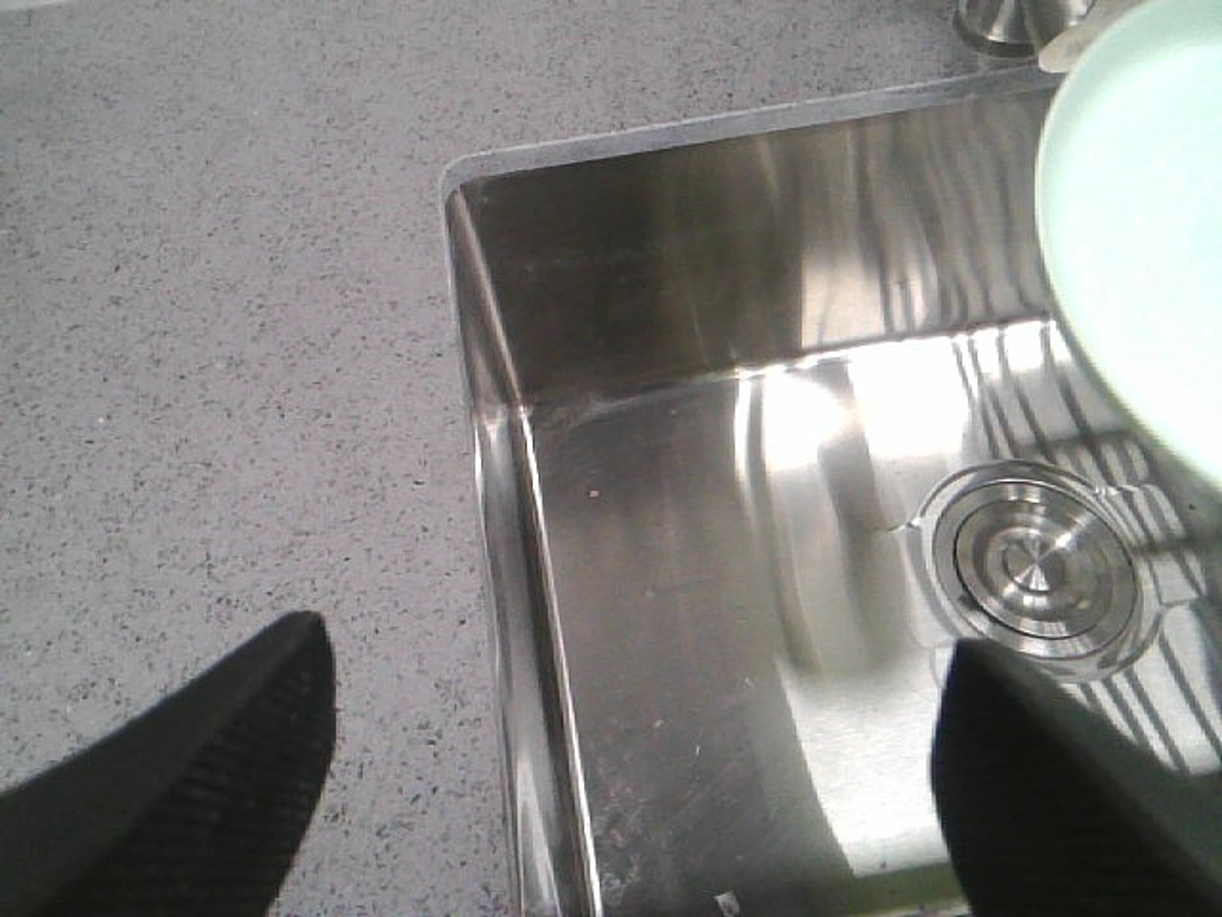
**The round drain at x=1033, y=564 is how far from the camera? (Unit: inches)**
Roughly 20.7 inches.

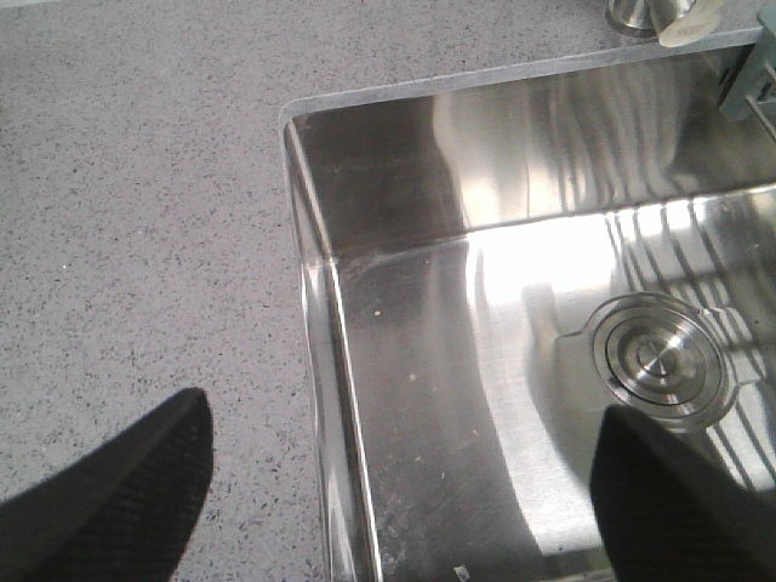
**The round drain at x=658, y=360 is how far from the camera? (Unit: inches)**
Roughly 20.6 inches.

